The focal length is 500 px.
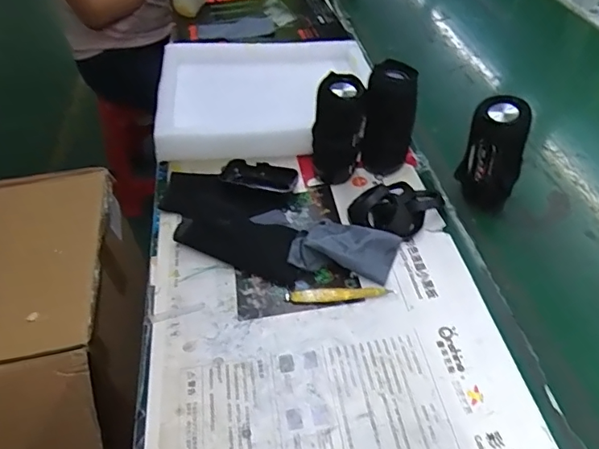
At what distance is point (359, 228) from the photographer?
0.622m

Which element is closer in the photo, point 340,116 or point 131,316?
point 340,116

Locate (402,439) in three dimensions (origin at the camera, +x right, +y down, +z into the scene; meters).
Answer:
(0.094, 0.195, 0.451)

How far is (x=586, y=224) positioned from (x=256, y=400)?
0.469 m

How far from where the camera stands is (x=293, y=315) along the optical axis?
1.843 ft

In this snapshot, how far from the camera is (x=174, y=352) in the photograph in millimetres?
532

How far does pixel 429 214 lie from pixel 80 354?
0.464 m

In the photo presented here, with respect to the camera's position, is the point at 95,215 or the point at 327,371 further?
the point at 95,215

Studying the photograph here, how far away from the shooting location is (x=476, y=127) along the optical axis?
61.1 centimetres

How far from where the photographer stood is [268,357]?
0.525 metres

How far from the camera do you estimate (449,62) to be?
3.163ft

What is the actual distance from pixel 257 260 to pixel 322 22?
0.707 metres

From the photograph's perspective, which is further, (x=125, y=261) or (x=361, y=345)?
(x=125, y=261)

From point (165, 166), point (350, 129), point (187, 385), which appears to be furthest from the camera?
point (165, 166)

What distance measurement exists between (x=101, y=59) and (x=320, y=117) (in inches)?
40.96

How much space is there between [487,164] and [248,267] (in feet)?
1.068

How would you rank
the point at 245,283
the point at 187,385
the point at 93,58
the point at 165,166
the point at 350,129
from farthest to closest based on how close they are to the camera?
the point at 93,58, the point at 165,166, the point at 350,129, the point at 245,283, the point at 187,385

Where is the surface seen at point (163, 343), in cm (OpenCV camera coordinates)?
(-14.8, 13.1, 54.3)

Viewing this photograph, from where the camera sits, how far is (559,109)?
1.285 m

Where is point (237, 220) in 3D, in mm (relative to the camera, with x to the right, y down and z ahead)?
(-83, -6, 671)

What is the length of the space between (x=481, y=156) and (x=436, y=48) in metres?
0.498

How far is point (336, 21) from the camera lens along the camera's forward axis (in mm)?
1114

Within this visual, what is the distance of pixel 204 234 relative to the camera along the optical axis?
26.06 inches
